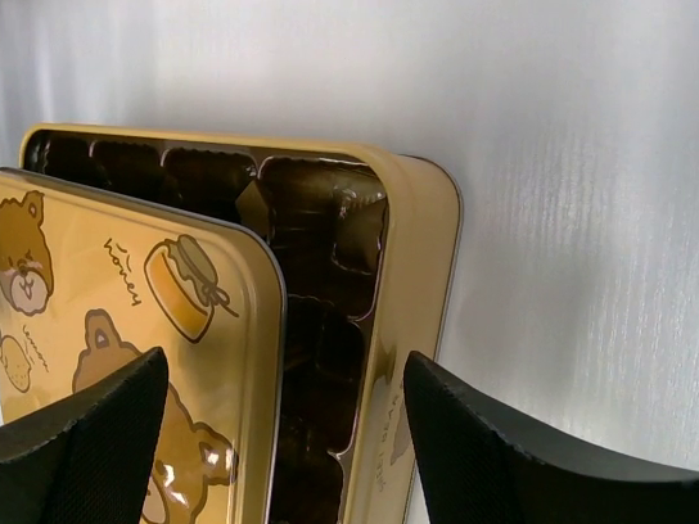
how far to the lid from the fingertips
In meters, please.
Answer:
It measures 0.071 m.
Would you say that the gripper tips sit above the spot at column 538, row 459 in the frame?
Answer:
Yes.
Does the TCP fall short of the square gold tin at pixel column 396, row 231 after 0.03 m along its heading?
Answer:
No.
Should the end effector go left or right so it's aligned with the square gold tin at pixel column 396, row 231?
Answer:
From what I can see, right.
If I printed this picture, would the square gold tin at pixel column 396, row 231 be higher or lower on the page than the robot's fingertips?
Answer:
In the picture, the square gold tin at pixel column 396, row 231 appears higher than the robot's fingertips.
